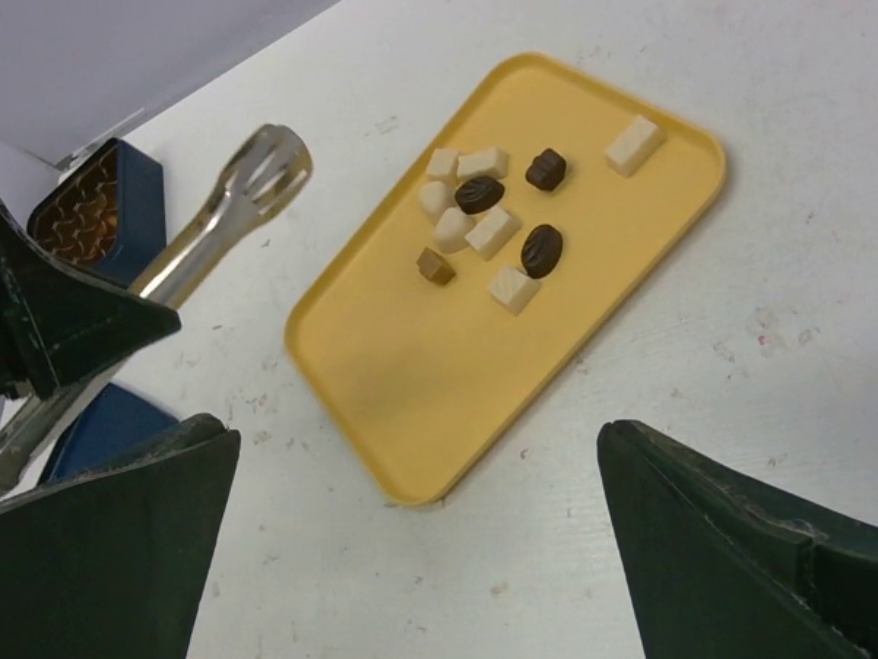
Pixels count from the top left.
Tell me how long the yellow tray is, end to end. (Unit: millimeters) Reply in plain English.
A ruler laid along the yellow tray would read about 309 millimetres.

Depth estimate for the yellow tray, please. (Unit: millimeters) Reply in plain English.
In this image, the depth of the yellow tray is roughly 454 millimetres.

Range to the cream cube @ (639,139) (millimeters)? Reply in plain English.
From where the picture was taken, the cream cube @ (639,139) is about 401 millimetres away.

